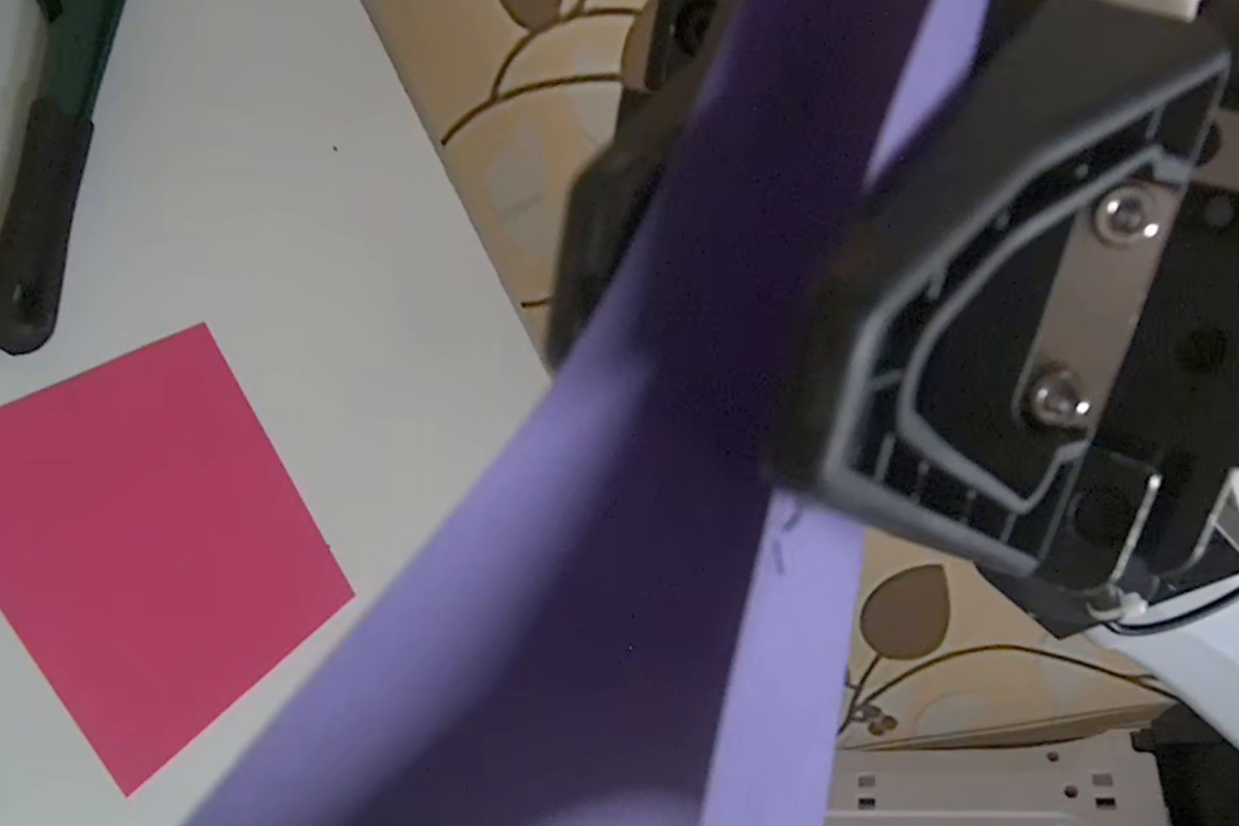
The paper at column 117, row 502: how wide? A rough figure will do.
14 centimetres, roughly.
